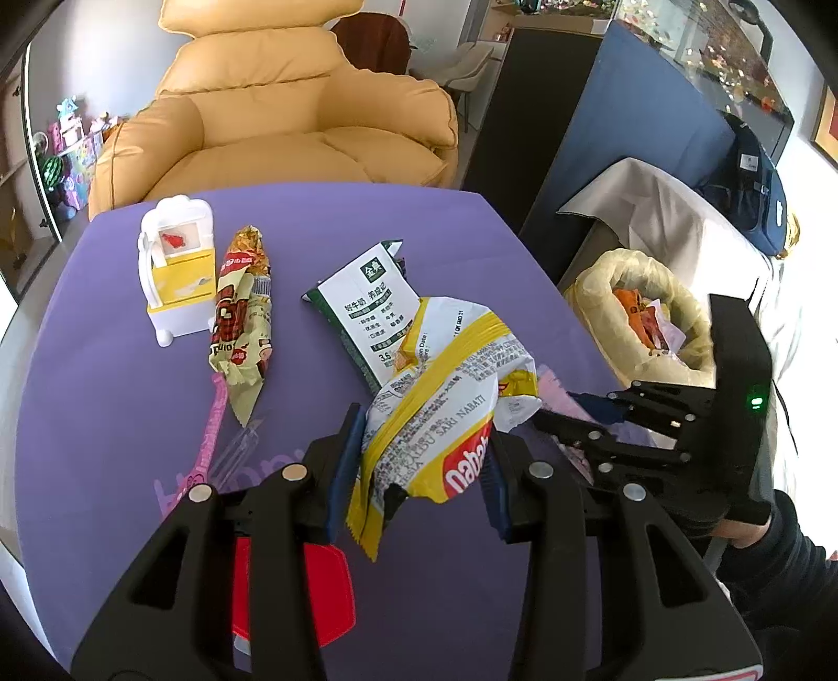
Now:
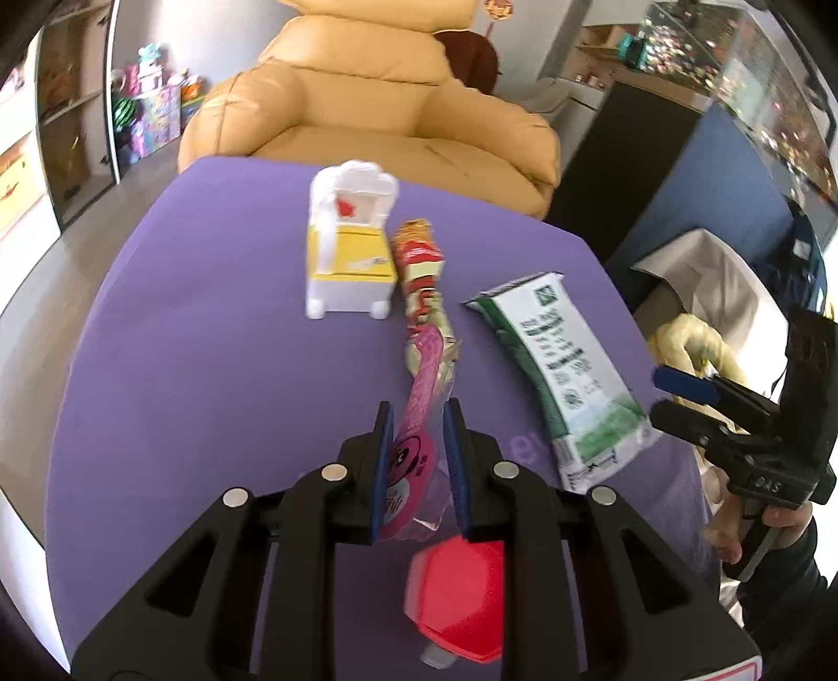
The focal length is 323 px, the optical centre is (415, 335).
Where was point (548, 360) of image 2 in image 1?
[373, 341]
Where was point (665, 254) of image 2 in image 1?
[593, 192]
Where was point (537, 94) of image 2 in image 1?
[459, 60]
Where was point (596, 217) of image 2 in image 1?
[514, 169]
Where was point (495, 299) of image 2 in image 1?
[320, 287]
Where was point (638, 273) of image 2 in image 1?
[565, 217]
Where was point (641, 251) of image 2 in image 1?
[565, 194]
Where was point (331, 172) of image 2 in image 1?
[151, 213]
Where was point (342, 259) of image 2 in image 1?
[172, 288]
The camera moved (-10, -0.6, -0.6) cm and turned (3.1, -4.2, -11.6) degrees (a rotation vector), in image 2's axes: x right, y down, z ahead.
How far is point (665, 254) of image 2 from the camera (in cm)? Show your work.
Match in image 1: (593, 192)
Lens distortion: too large to triangulate
Depth by eye ≈ 55.7 cm
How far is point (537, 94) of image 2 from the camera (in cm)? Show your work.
Match in image 1: (459, 60)
Lens distortion: too large to triangulate
Depth by eye ≈ 226.8 cm
